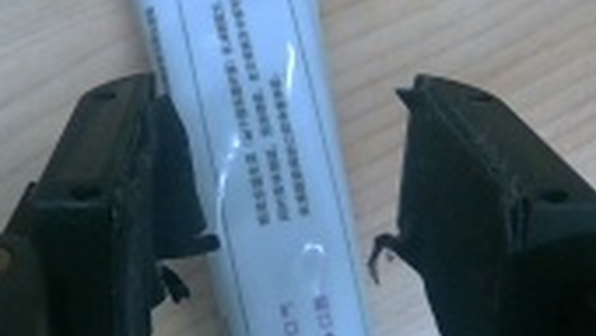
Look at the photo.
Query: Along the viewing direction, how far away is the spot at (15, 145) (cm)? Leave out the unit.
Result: 17.1
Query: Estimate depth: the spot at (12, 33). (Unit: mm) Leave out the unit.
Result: 175
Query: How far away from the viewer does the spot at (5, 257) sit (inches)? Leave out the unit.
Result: 2.8
